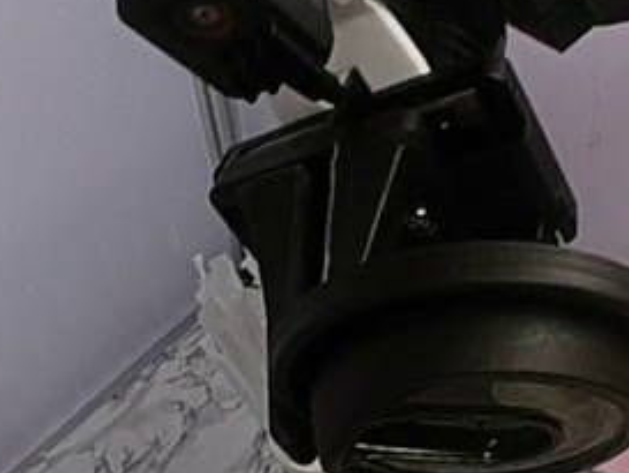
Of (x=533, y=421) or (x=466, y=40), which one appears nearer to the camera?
(x=533, y=421)

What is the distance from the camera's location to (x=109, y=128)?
80.9cm

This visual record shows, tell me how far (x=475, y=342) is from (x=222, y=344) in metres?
0.374

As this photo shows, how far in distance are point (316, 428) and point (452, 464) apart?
0.036m

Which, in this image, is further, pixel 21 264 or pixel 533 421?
pixel 21 264

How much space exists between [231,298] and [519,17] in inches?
11.04

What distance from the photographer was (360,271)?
0.142m

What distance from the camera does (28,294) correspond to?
2.420 ft

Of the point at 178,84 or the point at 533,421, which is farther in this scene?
the point at 178,84

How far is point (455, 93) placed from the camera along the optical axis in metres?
0.209

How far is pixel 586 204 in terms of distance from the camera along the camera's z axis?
76.4cm

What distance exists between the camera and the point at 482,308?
5.30 inches

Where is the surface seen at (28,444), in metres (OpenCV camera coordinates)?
(-0.293, 0.213, 0.744)

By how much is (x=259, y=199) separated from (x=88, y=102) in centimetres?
62.0

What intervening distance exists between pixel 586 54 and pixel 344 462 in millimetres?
626

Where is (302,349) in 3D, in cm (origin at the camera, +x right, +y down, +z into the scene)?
(-0.2, 2.2, 15.1)

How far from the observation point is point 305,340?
0.488ft

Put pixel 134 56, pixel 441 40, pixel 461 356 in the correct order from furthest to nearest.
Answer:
pixel 134 56, pixel 441 40, pixel 461 356

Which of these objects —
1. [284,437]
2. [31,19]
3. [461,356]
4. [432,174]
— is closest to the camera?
[461,356]

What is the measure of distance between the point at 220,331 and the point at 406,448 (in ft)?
1.118

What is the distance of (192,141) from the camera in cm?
92.3

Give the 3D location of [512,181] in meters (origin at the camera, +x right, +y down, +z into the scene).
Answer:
(0.057, -0.016, 0.218)

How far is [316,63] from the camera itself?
0.646ft
